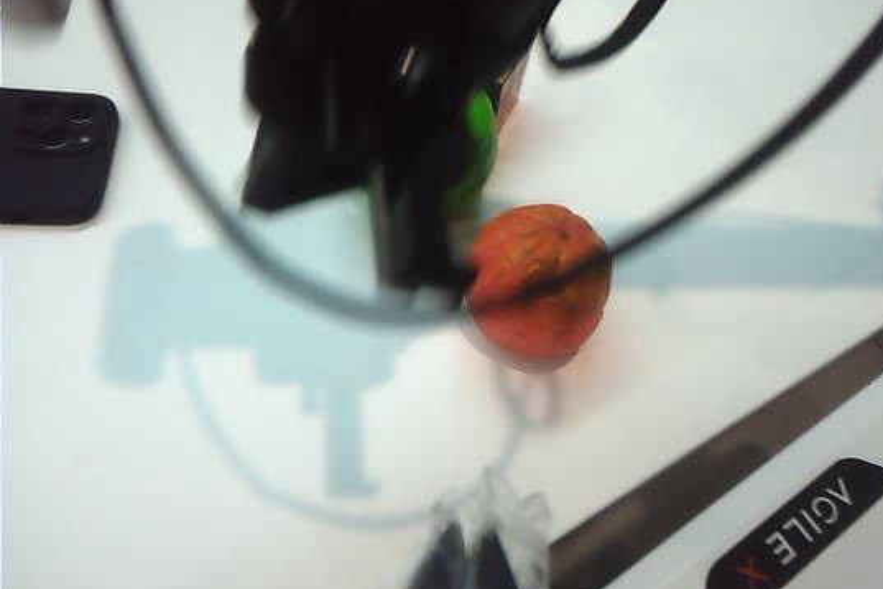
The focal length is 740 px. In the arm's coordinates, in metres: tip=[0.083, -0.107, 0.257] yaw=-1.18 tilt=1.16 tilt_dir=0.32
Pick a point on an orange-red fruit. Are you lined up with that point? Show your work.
Orange-red fruit: pixel (541, 282)
Where the gripper would land, going straight down: below the image
Offset right in the image ~ 0.037 m
Offset up in the image ~ 0.165 m
Image right, in the arm's axes = (cos(yaw), sin(yaw)) = (cos(-1.18), sin(-1.18)) = (0.381, -0.925)
Image up, in the arm's axes = (-sin(yaw), cos(yaw)) = (0.925, 0.381)
Move = offset right * image right + offset up * image up = 0.037 * (0.381, -0.925) + 0.165 * (0.925, 0.381) = (0.167, 0.029) m
Target = tip + move = (0.083, -0.107) + (0.167, 0.029) = (0.250, -0.078) m
Length of the move = sqrt(0.167**2 + 0.029**2) = 0.169 m
Lined up (within 0.02 m)? 0.169 >= 0.02, so no
